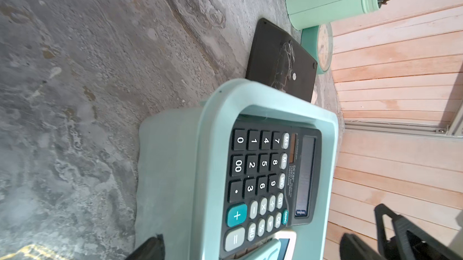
Prompt: Which way, and how far, should the hand shift sideways to be centered on the black calculator?
Response: 0.9 in right

Prompt: After a 9 in push forward along its pointing axis, is the end effector still shy of the black calculator? (Y/N)
Response: N

